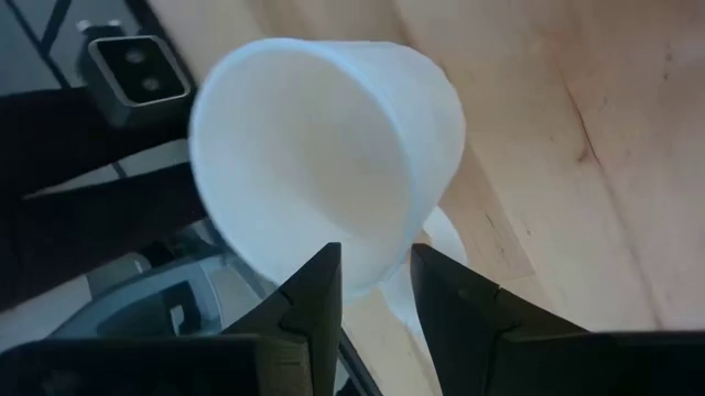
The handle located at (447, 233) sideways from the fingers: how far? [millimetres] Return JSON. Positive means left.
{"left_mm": -39}
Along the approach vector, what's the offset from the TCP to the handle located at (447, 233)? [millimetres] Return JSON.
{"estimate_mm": 70}
